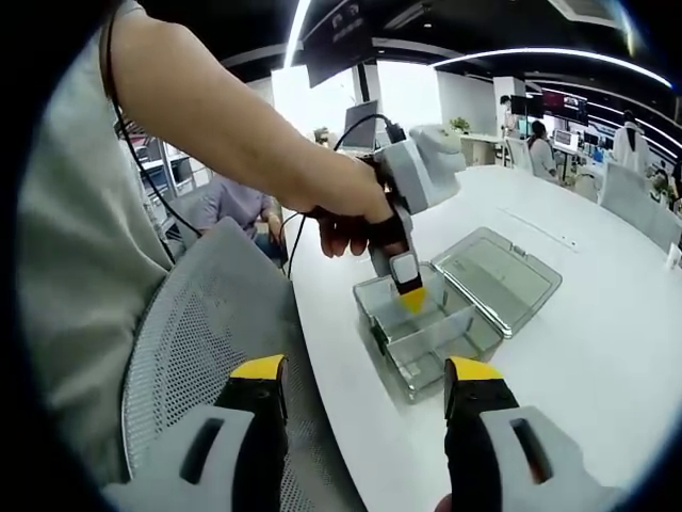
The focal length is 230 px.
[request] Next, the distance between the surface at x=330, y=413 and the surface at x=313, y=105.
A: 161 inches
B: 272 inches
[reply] A
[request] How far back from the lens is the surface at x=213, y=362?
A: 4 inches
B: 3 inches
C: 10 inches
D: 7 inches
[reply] D
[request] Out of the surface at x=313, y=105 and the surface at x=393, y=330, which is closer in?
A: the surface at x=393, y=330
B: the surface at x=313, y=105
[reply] A
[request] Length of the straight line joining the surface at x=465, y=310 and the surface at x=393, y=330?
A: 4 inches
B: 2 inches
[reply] A
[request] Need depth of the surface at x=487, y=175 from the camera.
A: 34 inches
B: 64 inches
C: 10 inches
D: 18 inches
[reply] A
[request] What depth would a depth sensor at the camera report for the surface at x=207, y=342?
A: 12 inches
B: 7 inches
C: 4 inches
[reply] B
